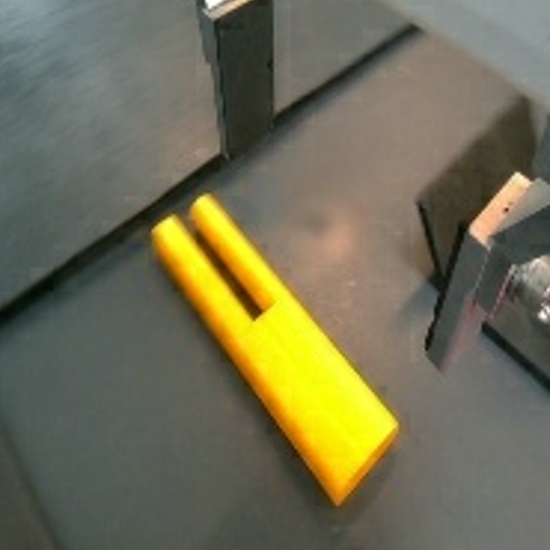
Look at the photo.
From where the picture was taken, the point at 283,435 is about 22 cm away.
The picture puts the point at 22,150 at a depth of 25 cm.
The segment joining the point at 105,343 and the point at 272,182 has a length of 13 cm.
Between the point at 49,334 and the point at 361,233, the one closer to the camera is the point at 49,334.
